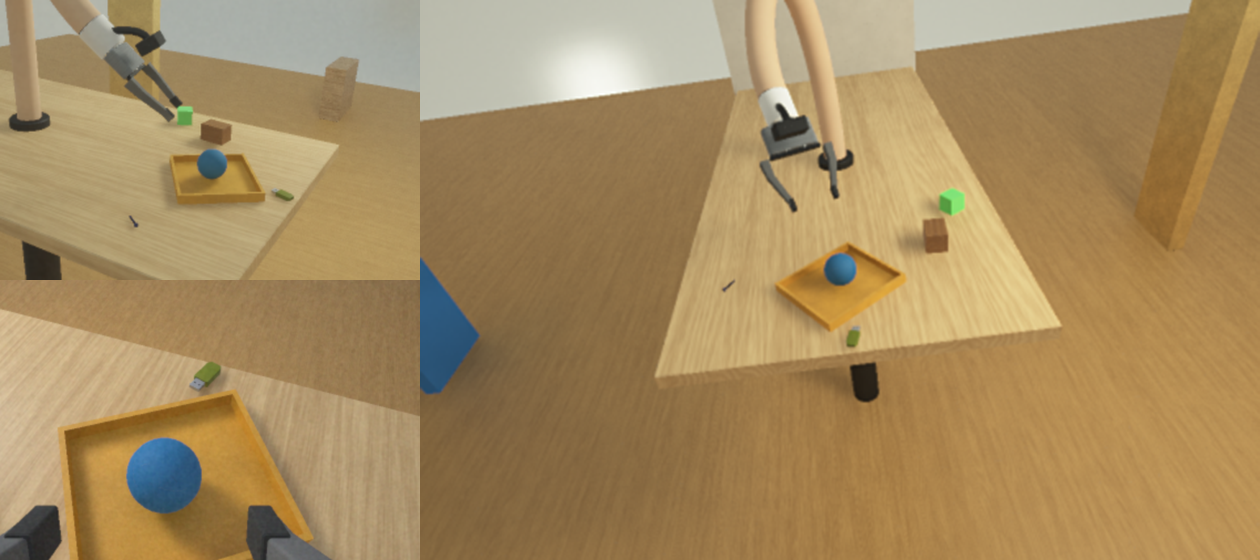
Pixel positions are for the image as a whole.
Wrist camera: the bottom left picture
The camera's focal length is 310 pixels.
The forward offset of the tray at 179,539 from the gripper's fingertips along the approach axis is 107 mm.
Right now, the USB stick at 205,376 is 235 mm from the gripper tips.
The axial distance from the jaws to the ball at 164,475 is 90 mm.
